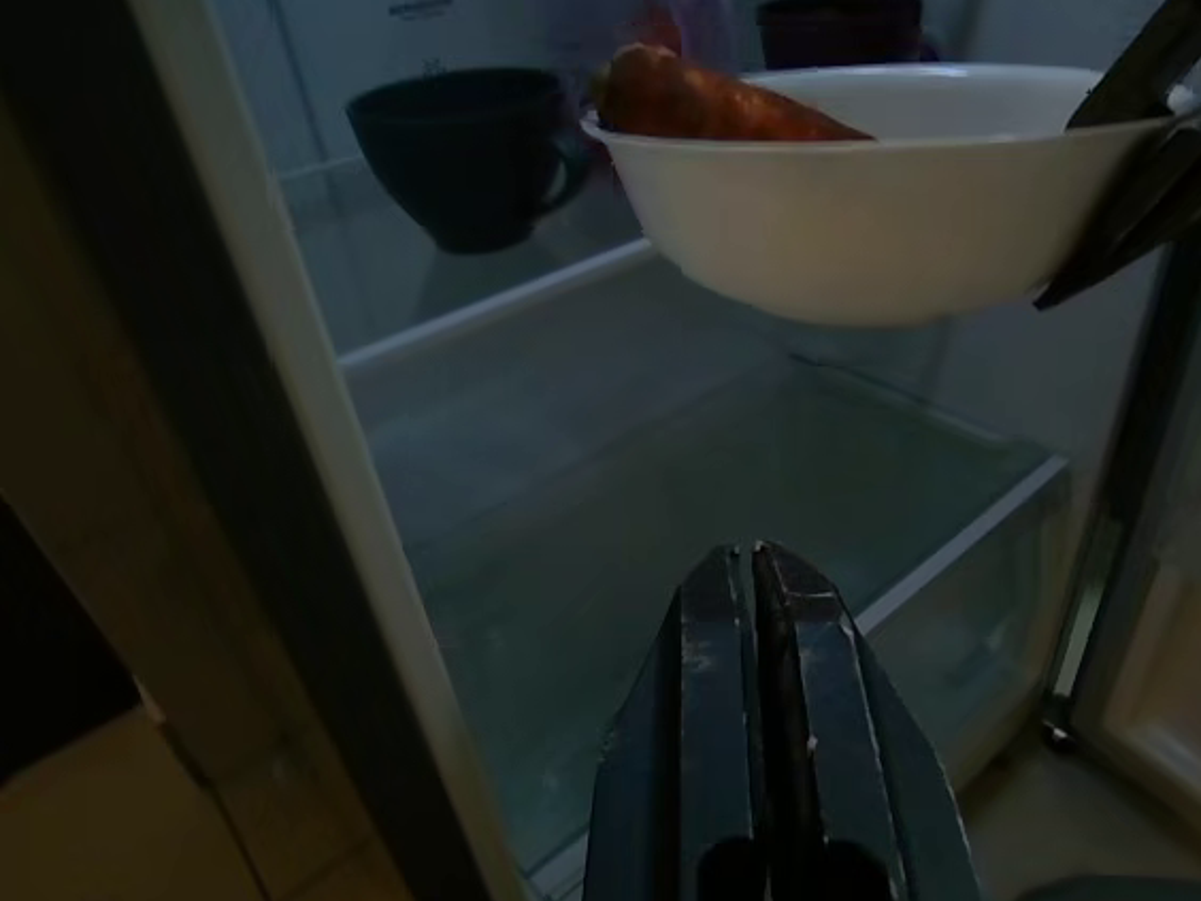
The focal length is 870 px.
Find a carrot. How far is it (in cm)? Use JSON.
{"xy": [654, 94], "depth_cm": 23.8}
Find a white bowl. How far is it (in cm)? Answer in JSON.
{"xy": [952, 214], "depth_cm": 18.5}
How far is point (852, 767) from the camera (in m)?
0.070
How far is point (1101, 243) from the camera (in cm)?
22.6
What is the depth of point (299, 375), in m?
0.184
